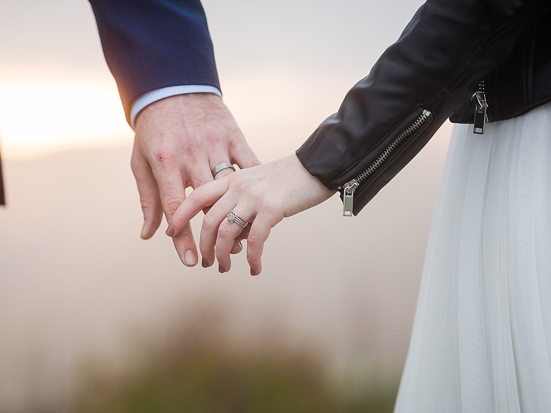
The direct distance between the shirt cuff at (165, 94) and the silver zipper at (378, 163) works out to 0.273 m.
The estimated depth of the shirt cuff at (165, 94) from the camera is 0.784 m.
From the look of it, the point at (511, 374) is 0.600 m from the camera.
The camera sees the silver zipper at (378, 163) at a depth of 0.635 m.
The camera sees the point at (411, 110) at a depth of 0.616 m.
Going straight from the point at (509, 317) to the point at (511, 374) covers 0.049 m.
The scene depth at the point at (525, 171) is 0.604 m.
